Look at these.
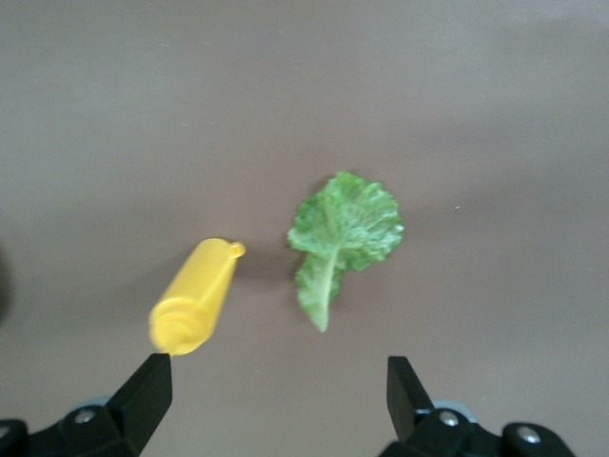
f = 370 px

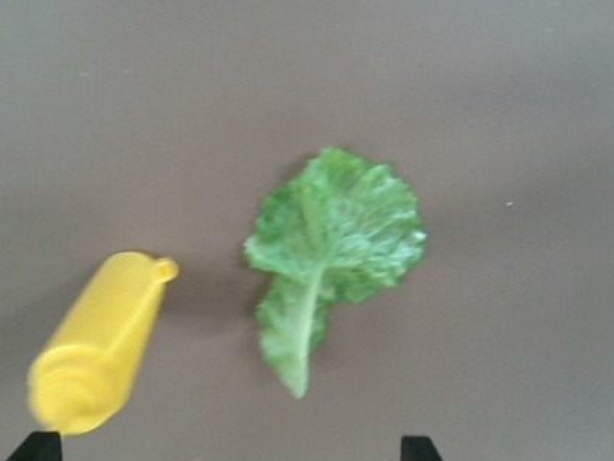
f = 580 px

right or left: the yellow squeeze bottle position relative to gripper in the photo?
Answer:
Left
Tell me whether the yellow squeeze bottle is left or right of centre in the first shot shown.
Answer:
Left
